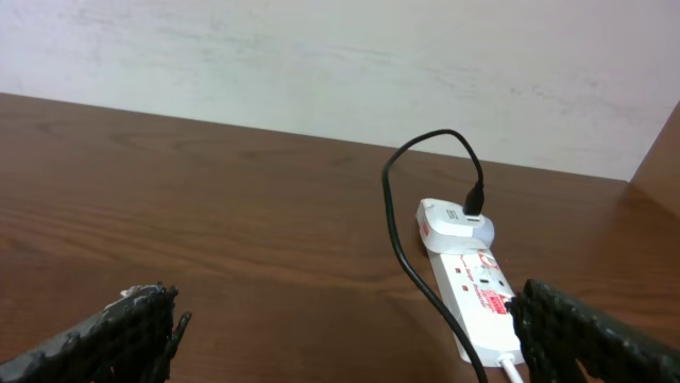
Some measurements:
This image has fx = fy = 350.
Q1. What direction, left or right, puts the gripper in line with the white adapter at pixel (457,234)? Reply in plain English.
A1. In this image, the white adapter at pixel (457,234) sits on the gripper's right.

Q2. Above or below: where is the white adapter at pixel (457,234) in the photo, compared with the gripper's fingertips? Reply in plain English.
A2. The white adapter at pixel (457,234) appears above the gripper's fingertips in the photo.

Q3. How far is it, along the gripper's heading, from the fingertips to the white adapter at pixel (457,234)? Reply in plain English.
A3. The remaining forward travel before the fingers are even with the white adapter at pixel (457,234) is 21.5 cm.

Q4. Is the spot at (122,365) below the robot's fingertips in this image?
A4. Yes.

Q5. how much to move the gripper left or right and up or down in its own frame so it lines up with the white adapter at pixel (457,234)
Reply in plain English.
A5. The in-plane displacement from the gripper axis to the white adapter at pixel (457,234) amounts to 11.6 cm right and 10.7 cm down.

